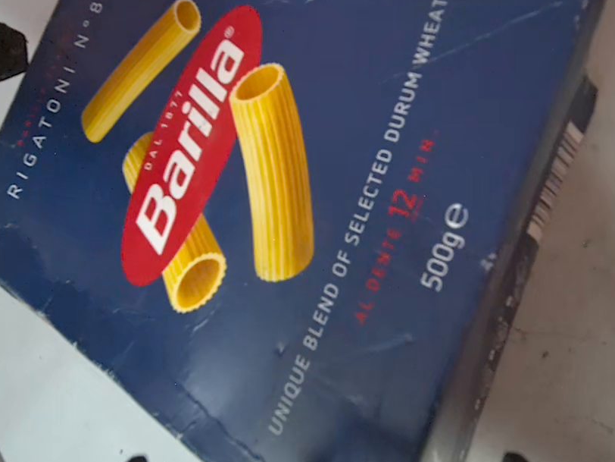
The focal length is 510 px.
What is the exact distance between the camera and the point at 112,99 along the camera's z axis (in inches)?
6.97

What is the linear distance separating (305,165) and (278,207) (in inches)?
0.50

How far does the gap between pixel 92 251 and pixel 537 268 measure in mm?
147

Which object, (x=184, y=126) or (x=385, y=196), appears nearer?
(x=385, y=196)

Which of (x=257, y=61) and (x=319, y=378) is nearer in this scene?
(x=319, y=378)

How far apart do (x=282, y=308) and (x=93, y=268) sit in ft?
0.236

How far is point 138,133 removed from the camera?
0.167 metres

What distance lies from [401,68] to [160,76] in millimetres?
85

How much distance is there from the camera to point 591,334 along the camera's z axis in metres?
0.161

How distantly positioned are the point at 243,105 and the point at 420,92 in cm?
5.2

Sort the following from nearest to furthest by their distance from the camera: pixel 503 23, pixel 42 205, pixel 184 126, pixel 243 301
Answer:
pixel 503 23 → pixel 243 301 → pixel 184 126 → pixel 42 205

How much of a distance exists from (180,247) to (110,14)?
0.312ft

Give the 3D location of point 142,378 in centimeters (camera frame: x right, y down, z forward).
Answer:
(-4.6, 3.8, 14.6)

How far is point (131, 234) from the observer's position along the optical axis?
16.0 cm

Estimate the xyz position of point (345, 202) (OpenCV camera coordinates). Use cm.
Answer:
(0.9, -0.7, 12.6)

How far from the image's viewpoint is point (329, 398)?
0.392 ft

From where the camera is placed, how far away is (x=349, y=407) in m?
0.117

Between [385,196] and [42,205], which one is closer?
[385,196]

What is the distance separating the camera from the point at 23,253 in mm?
185

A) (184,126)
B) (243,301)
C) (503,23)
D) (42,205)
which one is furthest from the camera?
(42,205)

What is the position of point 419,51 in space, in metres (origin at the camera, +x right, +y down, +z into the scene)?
(0.028, -0.042, 0.123)

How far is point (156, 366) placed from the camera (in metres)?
0.144

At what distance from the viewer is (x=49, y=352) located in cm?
27.4
